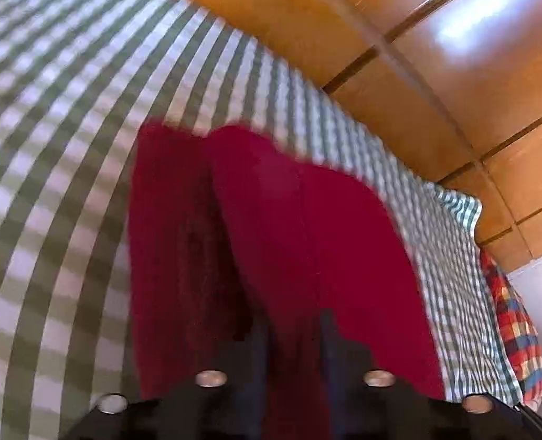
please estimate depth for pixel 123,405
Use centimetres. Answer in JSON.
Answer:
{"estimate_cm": 6.6}
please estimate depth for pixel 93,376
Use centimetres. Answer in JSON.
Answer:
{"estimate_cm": 12.5}
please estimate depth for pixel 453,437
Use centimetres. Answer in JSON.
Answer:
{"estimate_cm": 5.8}
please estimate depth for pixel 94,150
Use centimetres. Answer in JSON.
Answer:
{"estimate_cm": 19.0}
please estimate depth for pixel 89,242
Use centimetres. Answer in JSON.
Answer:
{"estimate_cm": 15.9}
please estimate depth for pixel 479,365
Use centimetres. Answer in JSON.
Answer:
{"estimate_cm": 45.9}
